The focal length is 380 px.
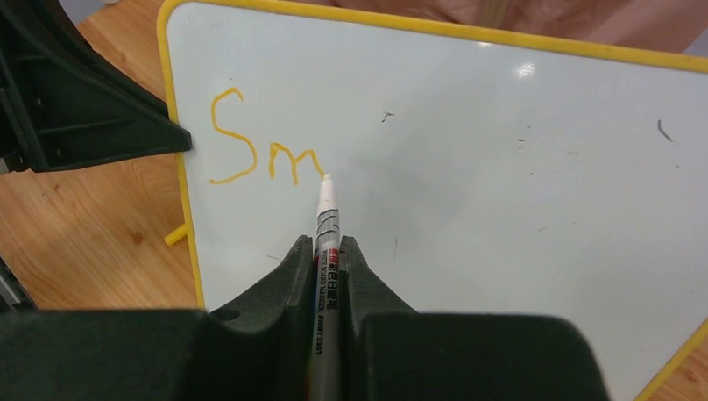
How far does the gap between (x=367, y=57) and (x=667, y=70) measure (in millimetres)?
135

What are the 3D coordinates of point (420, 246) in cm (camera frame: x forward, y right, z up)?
(24.3, 4.2, -2.9)

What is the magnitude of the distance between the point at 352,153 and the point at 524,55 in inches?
3.98

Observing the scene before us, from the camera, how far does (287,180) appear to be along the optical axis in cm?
24.1

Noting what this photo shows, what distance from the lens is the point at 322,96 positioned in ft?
0.684

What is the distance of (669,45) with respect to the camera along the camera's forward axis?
301 mm

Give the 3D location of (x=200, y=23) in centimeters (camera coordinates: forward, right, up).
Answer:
(20.3, -8.5, 9.8)

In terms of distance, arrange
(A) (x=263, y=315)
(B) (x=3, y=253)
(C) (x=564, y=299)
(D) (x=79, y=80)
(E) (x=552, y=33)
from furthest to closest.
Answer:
(B) (x=3, y=253) > (E) (x=552, y=33) > (C) (x=564, y=299) > (D) (x=79, y=80) > (A) (x=263, y=315)

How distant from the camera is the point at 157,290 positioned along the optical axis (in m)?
0.380

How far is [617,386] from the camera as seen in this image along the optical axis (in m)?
0.266

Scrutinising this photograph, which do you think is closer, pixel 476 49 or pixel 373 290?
pixel 373 290

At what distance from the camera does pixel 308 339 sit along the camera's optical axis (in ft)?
0.335

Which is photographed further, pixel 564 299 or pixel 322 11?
pixel 564 299

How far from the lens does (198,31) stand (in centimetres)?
20.5

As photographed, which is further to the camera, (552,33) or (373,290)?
(552,33)

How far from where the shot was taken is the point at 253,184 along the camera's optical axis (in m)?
0.249

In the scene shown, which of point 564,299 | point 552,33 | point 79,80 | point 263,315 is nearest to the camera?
point 263,315

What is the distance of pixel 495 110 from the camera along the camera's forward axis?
19.3cm

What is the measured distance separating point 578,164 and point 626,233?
0.169 ft

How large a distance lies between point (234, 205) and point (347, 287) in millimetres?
187

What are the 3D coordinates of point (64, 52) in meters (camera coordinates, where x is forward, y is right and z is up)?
(0.198, -0.158, 0.081)

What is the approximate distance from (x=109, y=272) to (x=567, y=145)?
0.429 m

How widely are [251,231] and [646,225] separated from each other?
0.240 m
